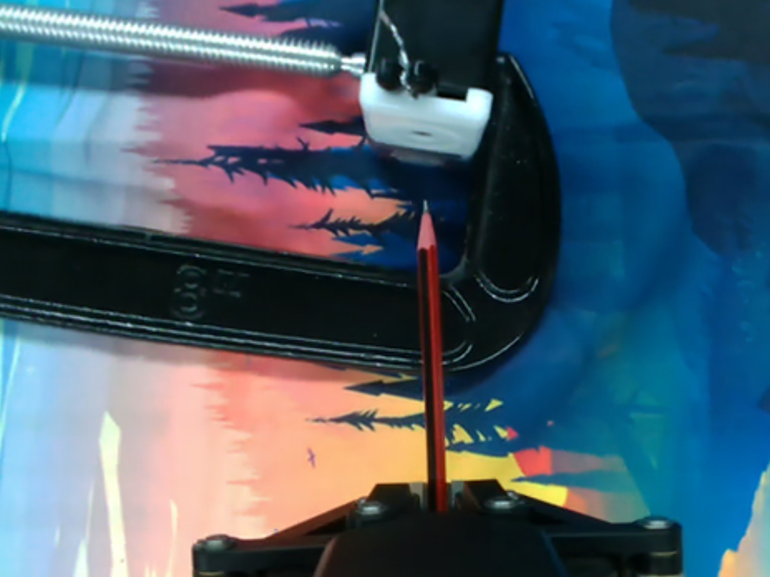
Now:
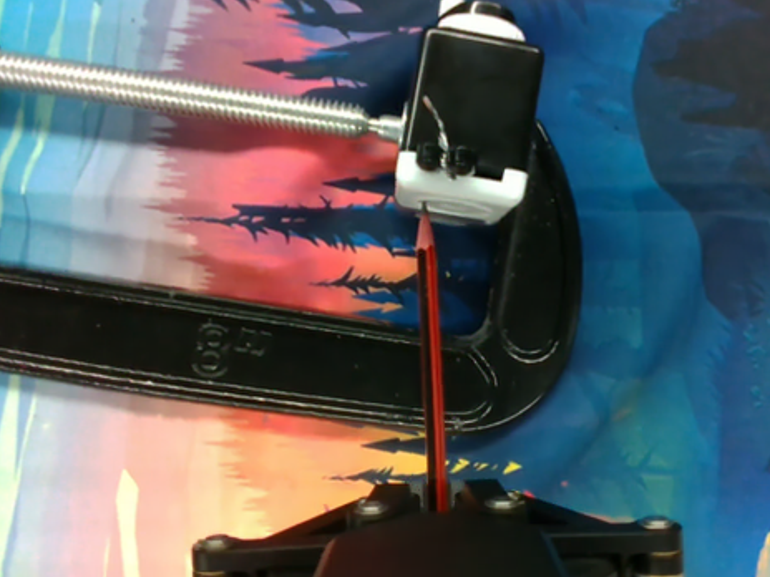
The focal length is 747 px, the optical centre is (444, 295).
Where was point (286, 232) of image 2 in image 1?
[263, 174]
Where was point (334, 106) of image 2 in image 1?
[306, 45]
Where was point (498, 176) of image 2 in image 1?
[462, 96]
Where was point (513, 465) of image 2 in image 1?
[495, 402]
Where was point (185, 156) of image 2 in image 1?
[161, 101]
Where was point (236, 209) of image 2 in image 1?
[211, 150]
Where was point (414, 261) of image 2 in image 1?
[392, 201]
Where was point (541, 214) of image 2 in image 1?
[518, 151]
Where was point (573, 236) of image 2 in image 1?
[551, 169]
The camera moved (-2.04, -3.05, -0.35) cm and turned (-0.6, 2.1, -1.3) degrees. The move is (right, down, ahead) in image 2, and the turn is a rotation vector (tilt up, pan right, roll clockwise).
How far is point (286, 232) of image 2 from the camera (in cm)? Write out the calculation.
Match in image 1: (263, 174)
Lens distortion: small
Corrected for the turn = (263, 174) rotated by (0.6, -2.1, 1.3) degrees = (236, 160)
Shift in y = 160 - 232 = -72 px
Pixels from centre = 160 - 295 = -135 px
Depth = (focal length * move down - pixels from centre * move ahead) / shift = (747 * (-3.05) - (-135) * (-0.35)) / (-72) = (-2278.35 - 47.25) / (-72) = -2325.6 / (-72) = 32.3 cm
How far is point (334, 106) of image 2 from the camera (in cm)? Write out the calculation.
Match in image 1: (306, 45)
Lens distortion: small
Corrected for the turn = (306, 45) rotated by (0.6, -2.1, 1.3) degrees = (283, 31)
Shift in y = 31 - 106 = -75 px
Pixels from centre = 31 - 295 = -264 px
Depth = (focal length * move down - pixels from centre * move ahead) / shift = (747 * (-3.05) - (-264) * (-0.35)) / (-75) = (-2278.35 - 92.4) / (-75) = -2370.75 / (-75) = 31.6 cm
